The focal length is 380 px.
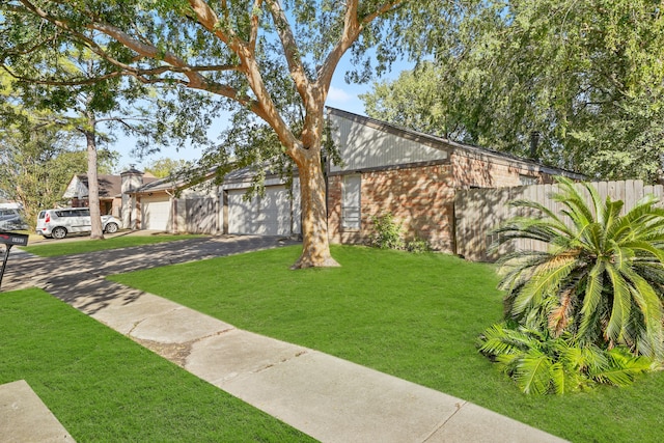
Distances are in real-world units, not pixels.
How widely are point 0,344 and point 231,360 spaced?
3297 mm

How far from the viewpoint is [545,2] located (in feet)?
27.6

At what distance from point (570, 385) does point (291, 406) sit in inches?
99.5

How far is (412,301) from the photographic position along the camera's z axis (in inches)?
257

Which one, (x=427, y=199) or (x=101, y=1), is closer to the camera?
(x=101, y=1)

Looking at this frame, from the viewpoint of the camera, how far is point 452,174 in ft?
37.3

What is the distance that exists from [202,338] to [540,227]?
184 inches

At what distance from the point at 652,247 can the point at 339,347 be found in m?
3.43

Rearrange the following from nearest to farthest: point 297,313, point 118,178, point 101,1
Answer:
point 297,313
point 101,1
point 118,178

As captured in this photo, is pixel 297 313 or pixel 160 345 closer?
pixel 160 345

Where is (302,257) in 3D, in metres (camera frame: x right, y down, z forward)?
(-0.78, 0.96, 9.97)

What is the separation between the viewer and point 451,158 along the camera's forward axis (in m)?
11.4

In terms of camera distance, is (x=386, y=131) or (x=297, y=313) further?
(x=386, y=131)

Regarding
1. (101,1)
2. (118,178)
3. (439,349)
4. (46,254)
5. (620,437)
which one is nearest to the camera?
(620,437)

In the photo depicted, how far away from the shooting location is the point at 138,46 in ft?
25.4

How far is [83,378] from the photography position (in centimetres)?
390

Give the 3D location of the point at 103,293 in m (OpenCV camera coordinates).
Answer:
(-4.85, 1.52, 8.02)

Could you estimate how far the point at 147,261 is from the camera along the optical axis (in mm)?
12070

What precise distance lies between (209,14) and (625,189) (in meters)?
9.55

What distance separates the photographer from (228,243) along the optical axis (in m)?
16.7

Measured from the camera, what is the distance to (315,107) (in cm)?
977

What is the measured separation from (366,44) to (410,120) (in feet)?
63.9

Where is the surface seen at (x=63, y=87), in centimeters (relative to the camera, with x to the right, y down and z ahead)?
(-655, -327, 923)
